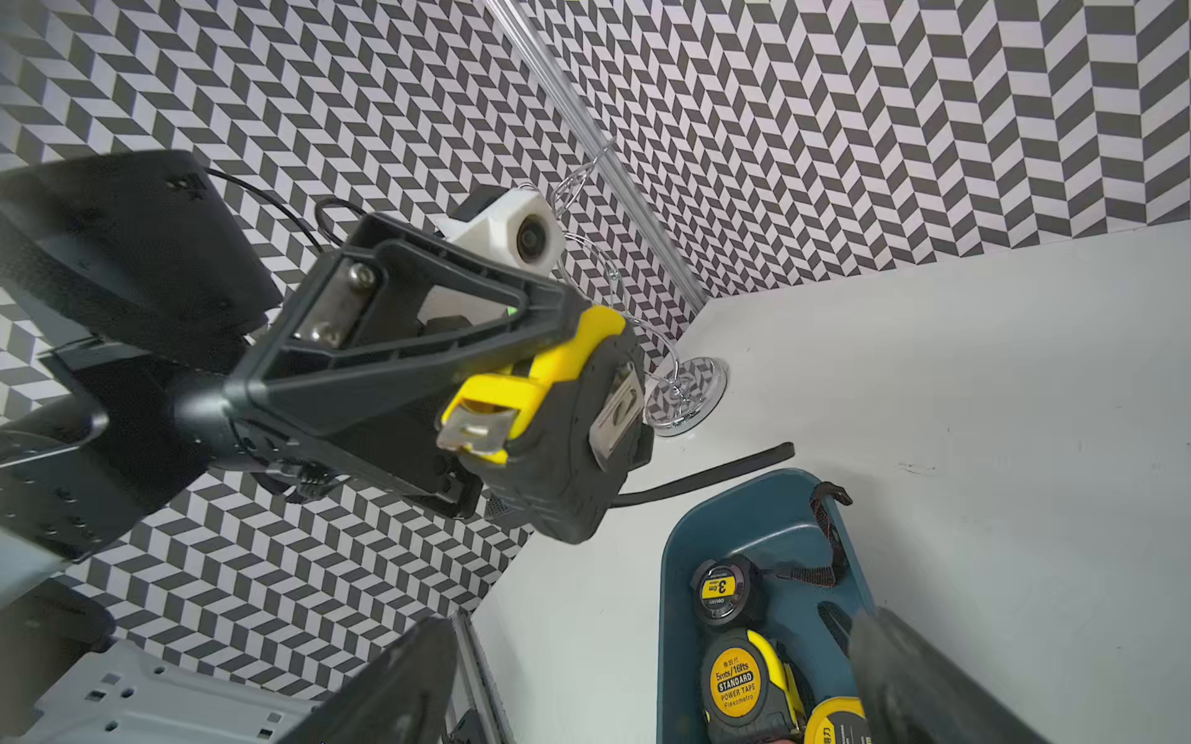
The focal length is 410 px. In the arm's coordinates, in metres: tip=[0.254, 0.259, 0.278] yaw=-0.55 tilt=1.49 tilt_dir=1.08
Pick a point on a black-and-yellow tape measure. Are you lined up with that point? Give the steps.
Black-and-yellow tape measure: pixel (566, 463)
Where the gripper would land, going straight down: below the picture
Error right in the picture ≈ -0.005 m
Error up in the picture ≈ 0.035 m
Picture right, in the arm's axes = (cos(yaw), sin(yaw)) = (cos(-0.55), sin(-0.55)) = (0.853, -0.523)
Picture up, in the arm's axes = (-sin(yaw), cos(yaw)) = (0.523, 0.853)
Move = error right · picture right + error up · picture up = -0.005 · (0.853, -0.523) + 0.035 · (0.523, 0.853) = (0.014, 0.032) m
Target = tip + move = (0.254, 0.259) + (0.014, 0.032) = (0.268, 0.291) m
Length of the move = √(0.014² + 0.032²) = 0.035 m
Lined up (within 0.02 m)? 0.035 ≥ 0.02, so no
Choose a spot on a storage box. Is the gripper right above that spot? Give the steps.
Storage box: pixel (761, 516)
Where the gripper would land, going straight down: below the picture
Error right in the picture ≈ -0.016 m
Error up in the picture ≈ 0.215 m
Picture right, in the arm's axes = (cos(yaw), sin(yaw)) = (cos(-0.55), sin(-0.55)) = (0.853, -0.523)
Picture up, in the arm's axes = (-sin(yaw), cos(yaw)) = (0.523, 0.853)
Move = error right · picture right + error up · picture up = -0.016 · (0.853, -0.523) + 0.215 · (0.523, 0.853) = (0.099, 0.192) m
Target = tip + move = (0.254, 0.259) + (0.099, 0.192) = (0.353, 0.451) m
Length of the move = √(0.099² + 0.192²) = 0.216 m
Lined up (within 0.02 m)? 0.216 ≥ 0.02, so no
